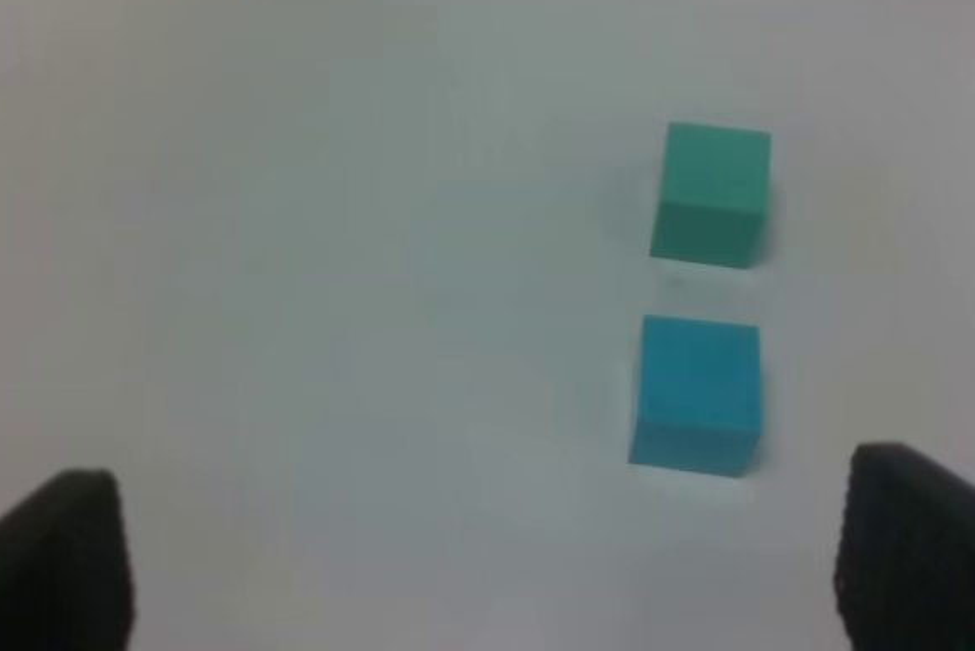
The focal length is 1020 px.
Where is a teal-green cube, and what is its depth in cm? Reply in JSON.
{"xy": [711, 194], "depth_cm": 38.4}
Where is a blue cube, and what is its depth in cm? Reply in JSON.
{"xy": [698, 394], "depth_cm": 33.9}
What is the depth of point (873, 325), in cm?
38.9
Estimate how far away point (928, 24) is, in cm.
47.9
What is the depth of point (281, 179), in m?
0.446
